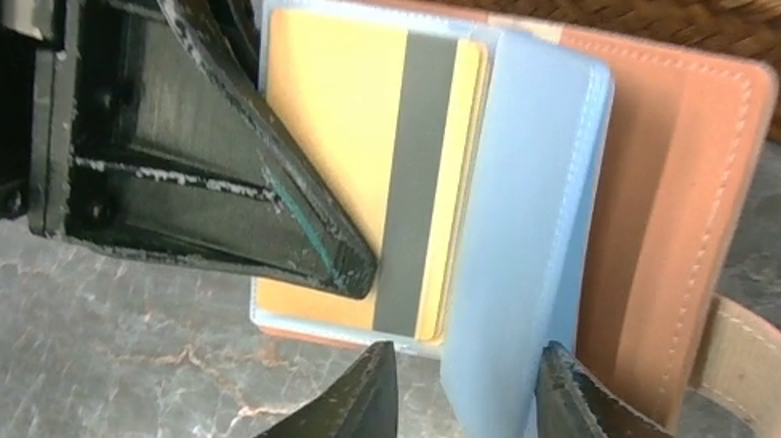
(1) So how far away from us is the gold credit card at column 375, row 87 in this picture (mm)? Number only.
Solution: 176
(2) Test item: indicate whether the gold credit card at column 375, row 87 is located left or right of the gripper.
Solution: left
